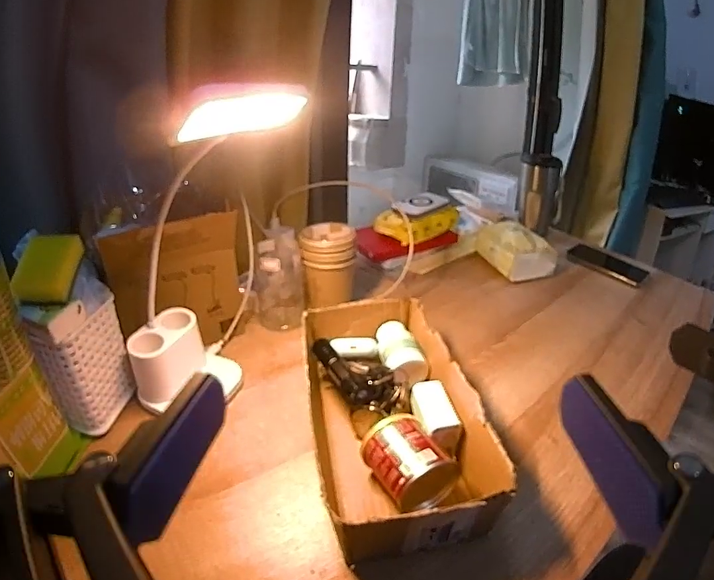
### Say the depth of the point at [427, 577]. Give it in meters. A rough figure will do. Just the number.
0.24

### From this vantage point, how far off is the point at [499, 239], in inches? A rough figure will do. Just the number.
25

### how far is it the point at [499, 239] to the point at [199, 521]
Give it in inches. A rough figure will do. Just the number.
23

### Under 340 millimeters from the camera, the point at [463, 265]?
No

